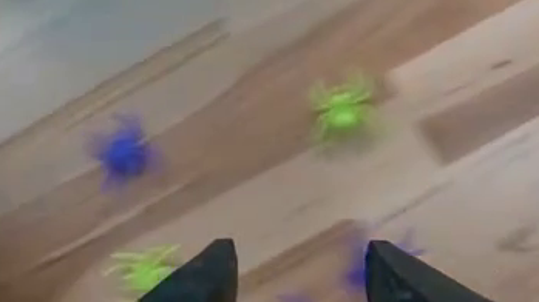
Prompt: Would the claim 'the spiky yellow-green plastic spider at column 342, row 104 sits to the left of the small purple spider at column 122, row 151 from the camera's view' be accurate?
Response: no

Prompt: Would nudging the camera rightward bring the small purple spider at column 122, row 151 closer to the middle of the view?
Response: no

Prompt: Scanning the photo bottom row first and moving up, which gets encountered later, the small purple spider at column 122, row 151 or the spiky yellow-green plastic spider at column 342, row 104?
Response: the spiky yellow-green plastic spider

